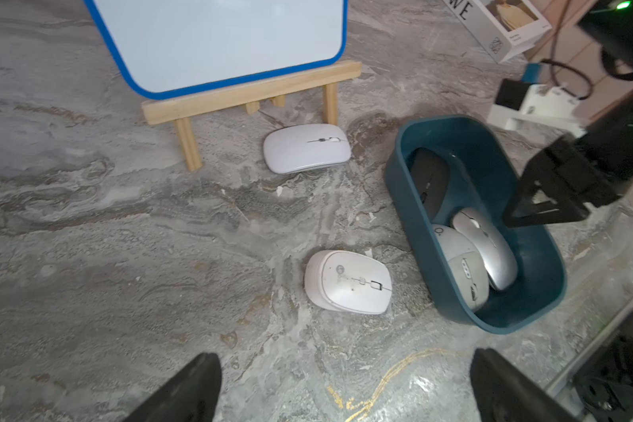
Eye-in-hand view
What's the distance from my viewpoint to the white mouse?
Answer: 27.3 cm
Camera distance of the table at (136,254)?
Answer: 25.6 cm
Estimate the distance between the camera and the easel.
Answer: 25.6 cm
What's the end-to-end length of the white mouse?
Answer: 9.8 cm
